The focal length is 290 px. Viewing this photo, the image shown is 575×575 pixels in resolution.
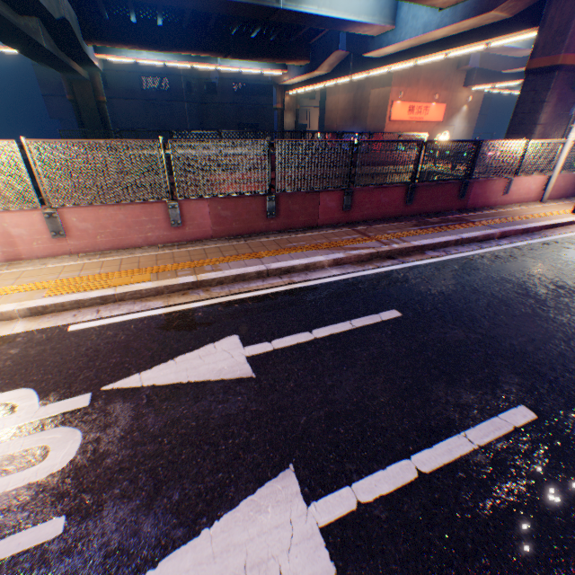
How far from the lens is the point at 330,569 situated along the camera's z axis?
2.02 m

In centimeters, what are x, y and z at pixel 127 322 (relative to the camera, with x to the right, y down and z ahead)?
(-253, 56, 454)

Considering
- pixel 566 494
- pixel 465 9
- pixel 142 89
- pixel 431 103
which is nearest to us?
pixel 566 494

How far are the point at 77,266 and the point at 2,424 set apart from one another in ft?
12.0

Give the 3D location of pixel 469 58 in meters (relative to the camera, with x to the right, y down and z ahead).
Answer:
(17.07, -21.45, 26.97)

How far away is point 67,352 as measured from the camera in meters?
3.93

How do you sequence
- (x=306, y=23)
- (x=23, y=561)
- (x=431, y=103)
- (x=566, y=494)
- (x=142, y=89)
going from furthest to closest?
(x=142, y=89) > (x=431, y=103) > (x=306, y=23) > (x=566, y=494) > (x=23, y=561)

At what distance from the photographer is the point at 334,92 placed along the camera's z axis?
34.2m

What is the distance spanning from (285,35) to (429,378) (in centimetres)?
3034

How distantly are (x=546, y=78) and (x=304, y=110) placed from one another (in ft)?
141

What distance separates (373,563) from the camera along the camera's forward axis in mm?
2053

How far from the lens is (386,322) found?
15.2 feet

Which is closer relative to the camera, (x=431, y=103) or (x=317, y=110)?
(x=431, y=103)

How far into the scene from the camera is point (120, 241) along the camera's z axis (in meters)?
6.52

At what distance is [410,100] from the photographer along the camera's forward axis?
2761 cm

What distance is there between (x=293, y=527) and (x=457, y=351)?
3119 millimetres

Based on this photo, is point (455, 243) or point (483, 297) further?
point (455, 243)

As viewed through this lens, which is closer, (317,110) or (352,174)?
(352,174)

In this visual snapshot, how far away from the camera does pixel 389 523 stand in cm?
227

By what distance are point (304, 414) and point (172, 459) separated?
1350 mm

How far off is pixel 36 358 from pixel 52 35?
2435 centimetres

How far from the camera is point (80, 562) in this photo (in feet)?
6.68

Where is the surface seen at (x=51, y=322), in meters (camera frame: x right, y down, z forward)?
(-3.68, 0.55, 4.49)
